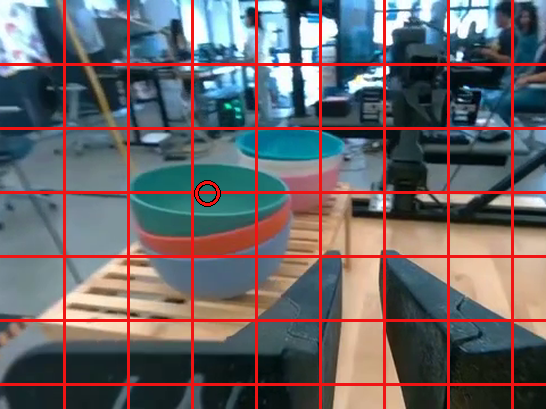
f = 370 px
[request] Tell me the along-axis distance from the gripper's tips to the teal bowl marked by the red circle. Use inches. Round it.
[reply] 12 in
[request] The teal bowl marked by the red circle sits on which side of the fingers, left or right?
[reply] left
